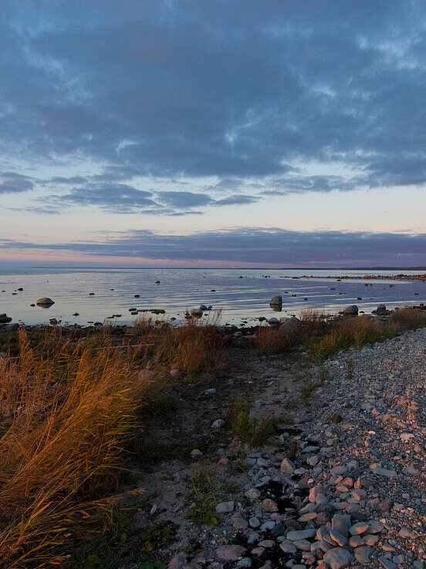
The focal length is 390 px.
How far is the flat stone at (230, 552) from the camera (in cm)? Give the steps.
Opposite edges: (215, 550), (246, 550)
Real span ≈ 27.1 cm
Span in the image = 246 - 215 = 31 px
Distance from the camera = focal length × real span / span in the image = 390 × 27.1 / 31 = 340.9 cm
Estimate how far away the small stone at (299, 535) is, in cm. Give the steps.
Opposite edges: (285, 536), (315, 533)
Real span ≈ 28.0 cm
Span in the image = √((315 - 285)² + (536 - 533)²) = 30 px
Distance from the camera = focal length × real span / span in the image = 390 × 28.0 / 30 = 364.0 cm
